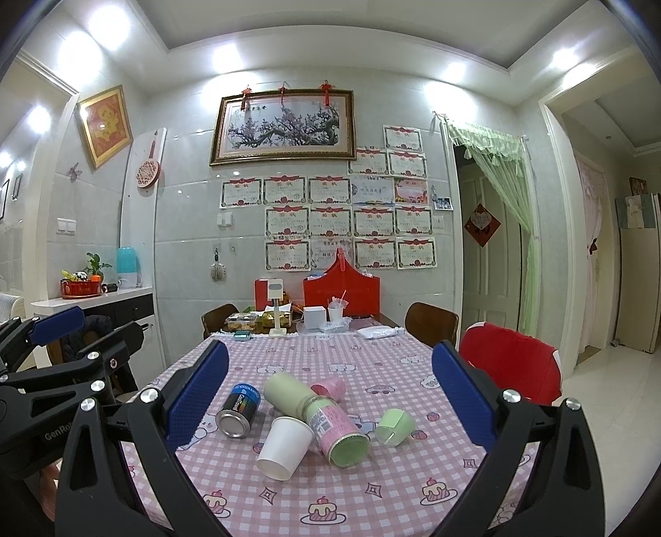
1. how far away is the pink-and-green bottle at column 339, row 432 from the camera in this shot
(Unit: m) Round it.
0.32 metres
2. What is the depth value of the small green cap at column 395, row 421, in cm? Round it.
35 centimetres
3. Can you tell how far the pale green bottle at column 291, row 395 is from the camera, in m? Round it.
0.44 metres
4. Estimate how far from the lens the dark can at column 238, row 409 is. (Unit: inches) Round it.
15 inches
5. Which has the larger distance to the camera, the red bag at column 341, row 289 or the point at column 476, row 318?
the point at column 476, row 318
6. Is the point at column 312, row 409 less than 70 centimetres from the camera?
yes
